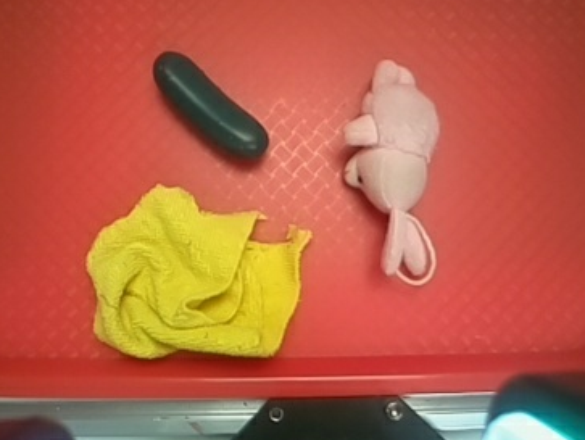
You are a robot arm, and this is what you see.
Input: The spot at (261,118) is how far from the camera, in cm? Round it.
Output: Roughly 29 cm from the viewpoint.
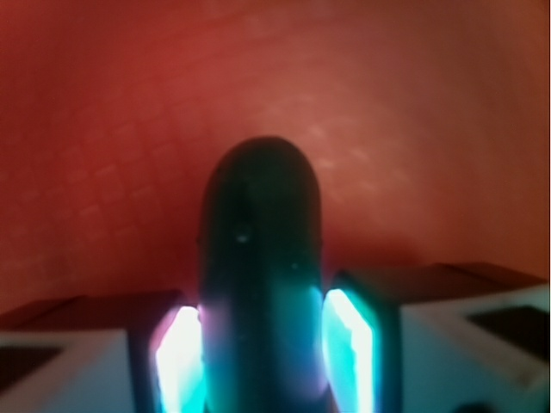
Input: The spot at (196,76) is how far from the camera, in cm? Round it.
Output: Roughly 8 cm from the viewpoint.
